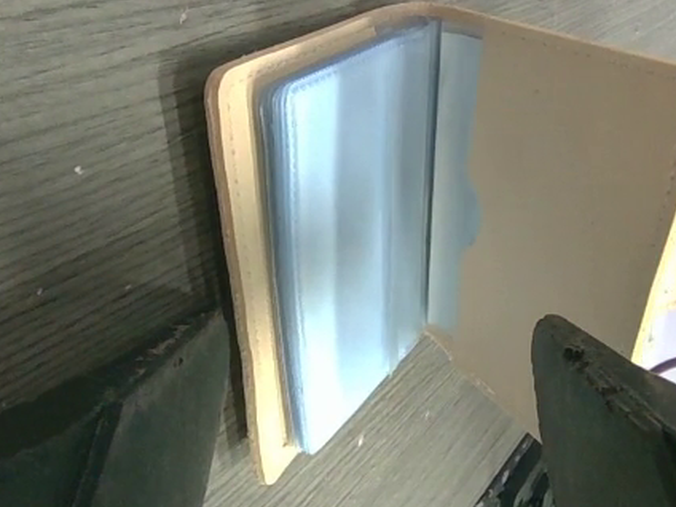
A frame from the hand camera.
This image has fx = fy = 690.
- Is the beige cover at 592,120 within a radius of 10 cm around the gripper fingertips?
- Yep
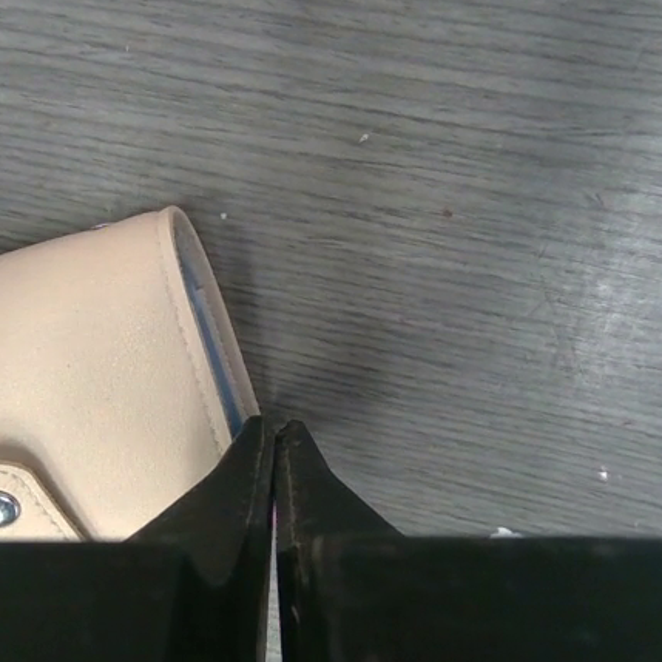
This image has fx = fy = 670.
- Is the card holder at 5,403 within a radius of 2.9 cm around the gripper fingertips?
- Nope
